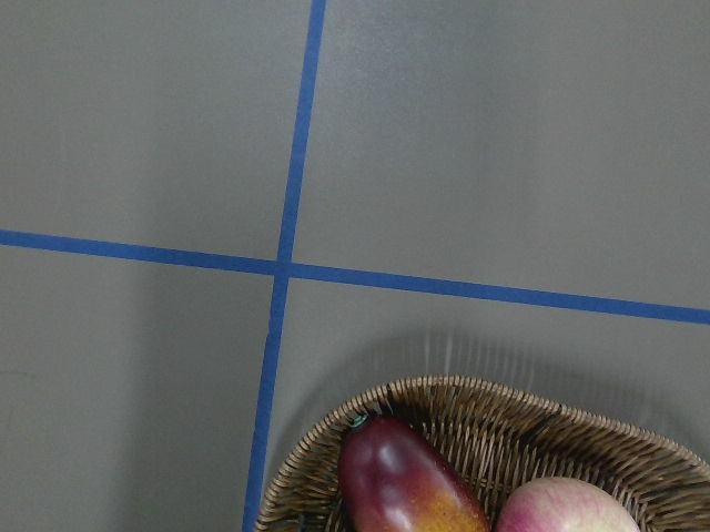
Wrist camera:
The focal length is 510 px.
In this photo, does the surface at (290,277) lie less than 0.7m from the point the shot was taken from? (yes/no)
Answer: Yes.
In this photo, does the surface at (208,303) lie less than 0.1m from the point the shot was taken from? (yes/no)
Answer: No.
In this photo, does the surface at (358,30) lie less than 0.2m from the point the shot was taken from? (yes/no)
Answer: No.
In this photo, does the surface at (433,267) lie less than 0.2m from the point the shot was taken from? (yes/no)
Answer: No.
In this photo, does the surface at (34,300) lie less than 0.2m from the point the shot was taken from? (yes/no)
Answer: No.
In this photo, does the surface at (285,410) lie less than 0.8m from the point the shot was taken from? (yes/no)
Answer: Yes.
